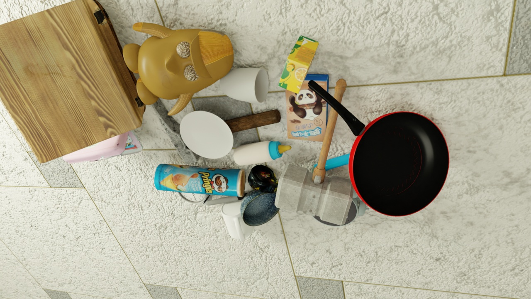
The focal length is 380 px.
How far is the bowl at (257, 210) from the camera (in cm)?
100.7
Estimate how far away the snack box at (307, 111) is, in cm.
81.9
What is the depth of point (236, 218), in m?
1.014
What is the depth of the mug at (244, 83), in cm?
82.3
